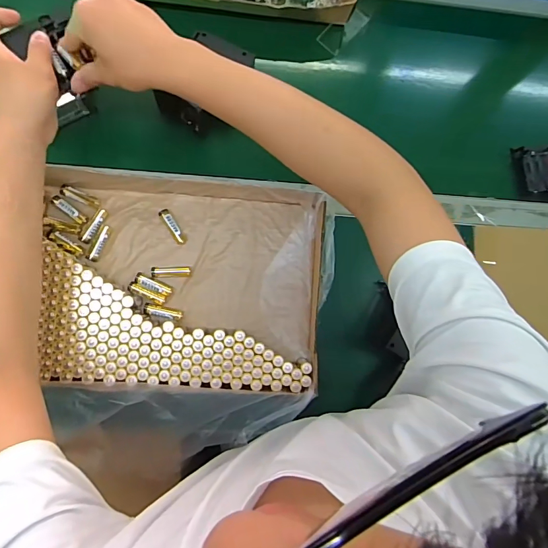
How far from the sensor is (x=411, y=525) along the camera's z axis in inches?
8.67

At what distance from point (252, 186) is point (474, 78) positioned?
2.345 feet

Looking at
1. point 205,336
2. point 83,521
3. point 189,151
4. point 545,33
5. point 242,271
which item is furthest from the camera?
point 545,33

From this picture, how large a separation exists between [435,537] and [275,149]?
35.3 cm

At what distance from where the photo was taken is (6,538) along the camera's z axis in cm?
26.6

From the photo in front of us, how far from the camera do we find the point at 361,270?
515 mm

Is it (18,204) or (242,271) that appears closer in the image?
(18,204)

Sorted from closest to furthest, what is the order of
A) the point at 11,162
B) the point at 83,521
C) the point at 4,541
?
the point at 4,541 → the point at 83,521 → the point at 11,162

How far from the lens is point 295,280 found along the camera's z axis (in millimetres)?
537

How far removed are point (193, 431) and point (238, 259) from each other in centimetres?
22.8

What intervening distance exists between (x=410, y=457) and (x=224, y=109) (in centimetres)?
36.2

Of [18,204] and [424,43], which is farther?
[424,43]

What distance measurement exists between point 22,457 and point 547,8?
35.99 inches

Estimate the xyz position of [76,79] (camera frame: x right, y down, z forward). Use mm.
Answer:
(-215, -212, 430)

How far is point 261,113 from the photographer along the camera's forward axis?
0.407 m

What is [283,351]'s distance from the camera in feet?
1.728

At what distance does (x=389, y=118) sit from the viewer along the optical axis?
1209 millimetres

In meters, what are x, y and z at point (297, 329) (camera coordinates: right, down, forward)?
(0.032, 0.074, 0.532)

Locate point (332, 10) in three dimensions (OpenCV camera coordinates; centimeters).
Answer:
(8.1, -36.3, 54.4)

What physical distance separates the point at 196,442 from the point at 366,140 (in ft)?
1.357

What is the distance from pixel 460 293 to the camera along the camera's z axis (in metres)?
0.294

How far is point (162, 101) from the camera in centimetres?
53.8

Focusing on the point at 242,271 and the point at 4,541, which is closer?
the point at 4,541
